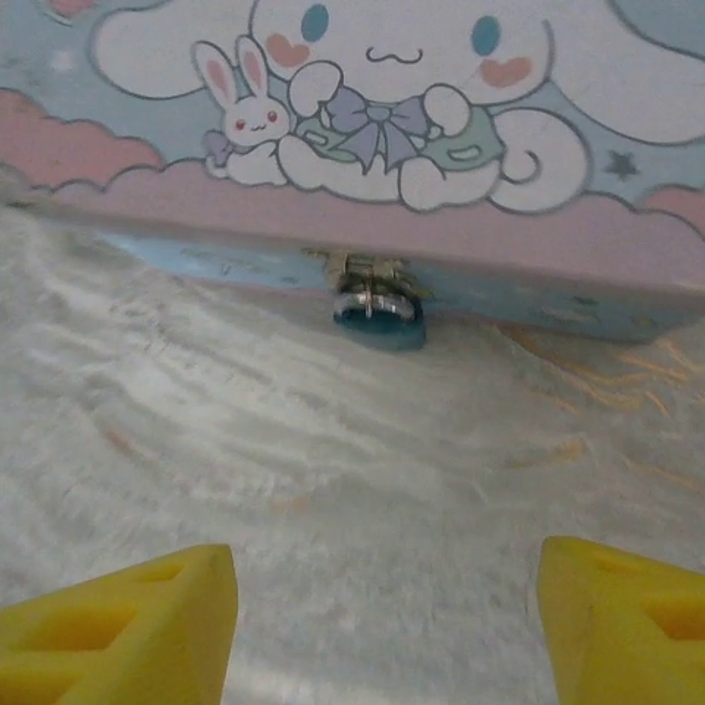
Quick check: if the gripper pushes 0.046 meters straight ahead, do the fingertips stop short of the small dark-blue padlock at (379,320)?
yes
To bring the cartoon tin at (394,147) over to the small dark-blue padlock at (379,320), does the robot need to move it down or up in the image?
down
